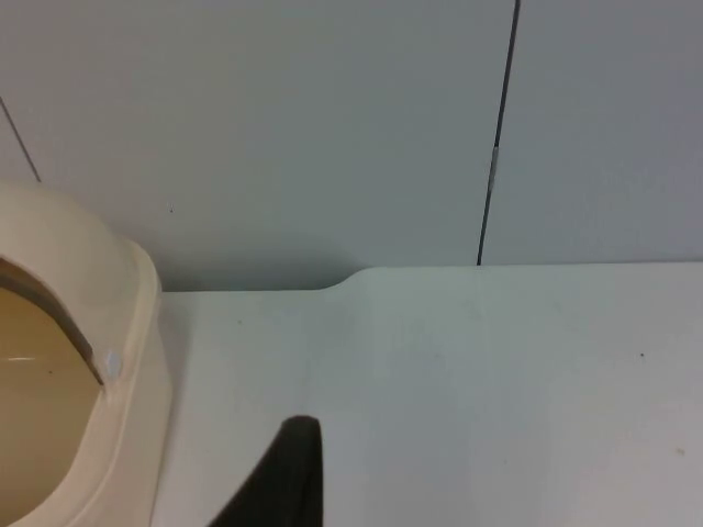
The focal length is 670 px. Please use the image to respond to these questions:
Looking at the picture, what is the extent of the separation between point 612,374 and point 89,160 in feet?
1.587

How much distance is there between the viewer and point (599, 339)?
607 millimetres

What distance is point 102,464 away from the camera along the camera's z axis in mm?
390

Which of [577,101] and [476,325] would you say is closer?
[577,101]

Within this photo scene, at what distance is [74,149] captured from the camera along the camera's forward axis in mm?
567

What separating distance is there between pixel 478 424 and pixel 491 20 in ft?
1.017

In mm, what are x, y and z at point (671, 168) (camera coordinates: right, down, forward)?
(272, -97, 573)

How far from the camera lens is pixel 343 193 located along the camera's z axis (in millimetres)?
602

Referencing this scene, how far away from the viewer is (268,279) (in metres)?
0.701

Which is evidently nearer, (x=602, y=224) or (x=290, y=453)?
(x=290, y=453)

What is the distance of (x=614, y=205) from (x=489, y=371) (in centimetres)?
19.0

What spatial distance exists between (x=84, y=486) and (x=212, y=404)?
0.661 feet

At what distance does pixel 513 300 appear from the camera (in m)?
0.644

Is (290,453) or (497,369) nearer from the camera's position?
(290,453)

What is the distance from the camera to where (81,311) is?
0.401 m

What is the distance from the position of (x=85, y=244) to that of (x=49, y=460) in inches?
8.22

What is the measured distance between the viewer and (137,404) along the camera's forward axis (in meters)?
0.452

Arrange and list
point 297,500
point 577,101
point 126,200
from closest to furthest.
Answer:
point 297,500
point 577,101
point 126,200

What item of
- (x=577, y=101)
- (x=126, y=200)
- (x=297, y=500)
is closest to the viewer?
(x=297, y=500)

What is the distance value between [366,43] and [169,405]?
330mm

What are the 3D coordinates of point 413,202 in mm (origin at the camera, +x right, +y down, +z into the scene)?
(58, -73, 609)

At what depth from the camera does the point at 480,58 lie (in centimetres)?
49.1

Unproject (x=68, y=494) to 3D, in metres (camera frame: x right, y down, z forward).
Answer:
(-0.156, 0.117, 0.374)
